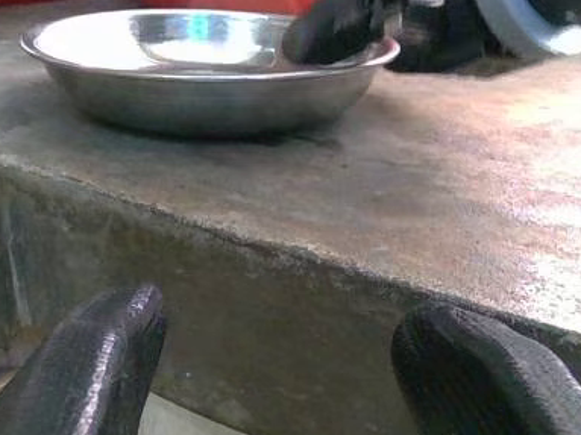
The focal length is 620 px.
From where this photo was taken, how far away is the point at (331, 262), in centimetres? 16.7 centimetres
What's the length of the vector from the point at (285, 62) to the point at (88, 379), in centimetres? 27.9 centimetres
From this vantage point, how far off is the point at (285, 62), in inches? 12.9 inches
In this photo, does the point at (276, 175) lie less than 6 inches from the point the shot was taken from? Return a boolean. False
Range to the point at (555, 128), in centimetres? 29.3 centimetres
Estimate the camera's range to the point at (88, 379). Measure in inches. 2.6 inches
